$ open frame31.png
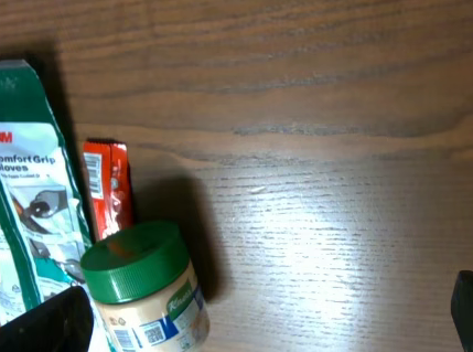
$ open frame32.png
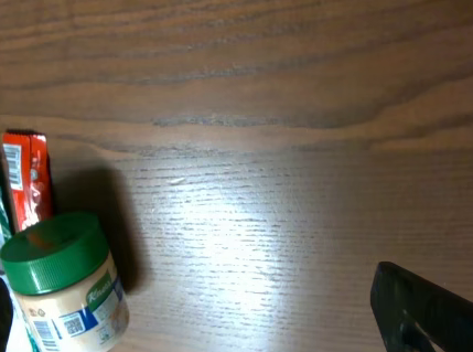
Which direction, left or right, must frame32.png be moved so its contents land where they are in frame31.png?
right
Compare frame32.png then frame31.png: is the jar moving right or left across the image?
right
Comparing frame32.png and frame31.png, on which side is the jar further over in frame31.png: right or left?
right
